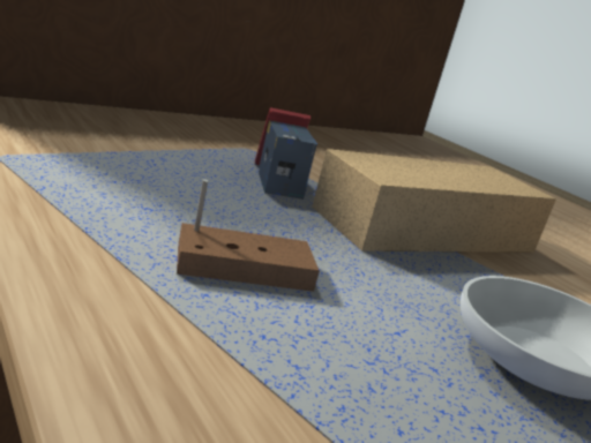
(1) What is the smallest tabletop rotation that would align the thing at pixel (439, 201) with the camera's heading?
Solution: About 59 deg
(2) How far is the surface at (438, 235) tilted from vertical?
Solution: About 0 deg
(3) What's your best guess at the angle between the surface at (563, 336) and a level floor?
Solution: About 31 deg
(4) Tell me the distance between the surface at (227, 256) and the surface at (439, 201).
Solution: About 24.1 cm
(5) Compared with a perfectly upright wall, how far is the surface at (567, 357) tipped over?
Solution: About 90 deg
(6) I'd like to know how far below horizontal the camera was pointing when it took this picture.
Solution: About 21 deg
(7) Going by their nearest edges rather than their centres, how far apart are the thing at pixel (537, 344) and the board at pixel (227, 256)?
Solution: About 10.8 cm
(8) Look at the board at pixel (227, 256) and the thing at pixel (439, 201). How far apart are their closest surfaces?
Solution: About 7.6 cm
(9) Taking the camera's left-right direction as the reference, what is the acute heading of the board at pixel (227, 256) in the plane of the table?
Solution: About 9 deg
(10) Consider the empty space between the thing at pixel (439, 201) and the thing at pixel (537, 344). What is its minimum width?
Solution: About 11.4 cm
